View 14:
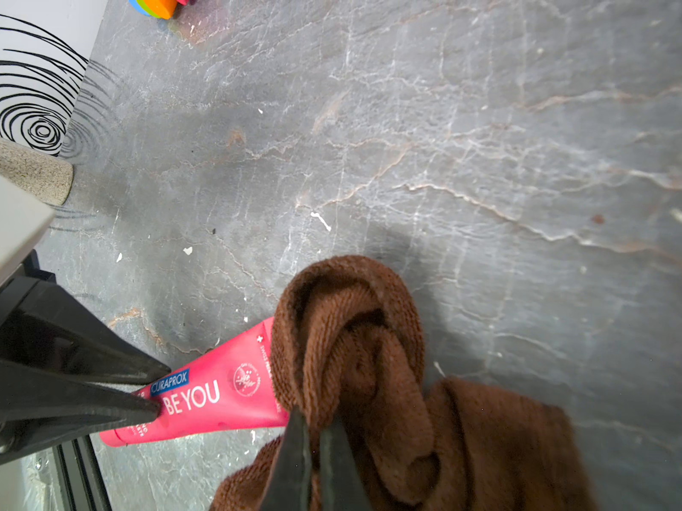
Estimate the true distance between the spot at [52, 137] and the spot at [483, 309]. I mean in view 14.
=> 28.7 inches
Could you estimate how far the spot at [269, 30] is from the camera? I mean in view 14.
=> 7.5 inches
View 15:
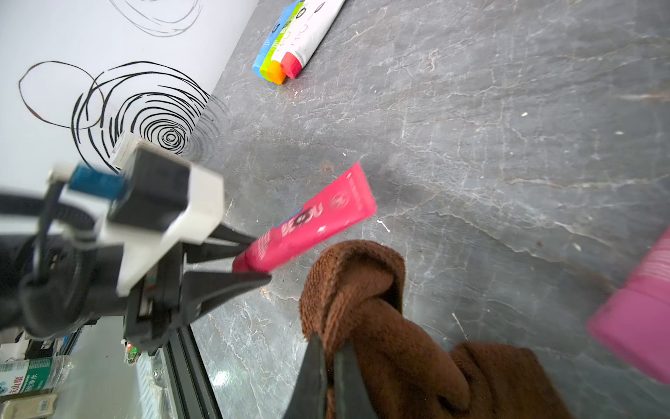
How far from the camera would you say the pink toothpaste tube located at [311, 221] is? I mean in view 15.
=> 7.4 inches
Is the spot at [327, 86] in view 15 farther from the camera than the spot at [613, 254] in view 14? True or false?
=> True
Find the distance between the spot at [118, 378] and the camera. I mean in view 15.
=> 16.2 inches
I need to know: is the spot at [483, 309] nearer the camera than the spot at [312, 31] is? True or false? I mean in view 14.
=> True
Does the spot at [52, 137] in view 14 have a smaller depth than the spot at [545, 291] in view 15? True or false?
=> False
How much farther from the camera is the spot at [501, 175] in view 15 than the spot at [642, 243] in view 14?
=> 2.9 inches
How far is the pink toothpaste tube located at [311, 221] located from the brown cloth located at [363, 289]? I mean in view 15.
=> 4.1 inches
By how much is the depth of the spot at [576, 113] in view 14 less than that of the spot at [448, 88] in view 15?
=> 4.1 inches
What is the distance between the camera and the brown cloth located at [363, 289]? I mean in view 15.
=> 3.5 inches
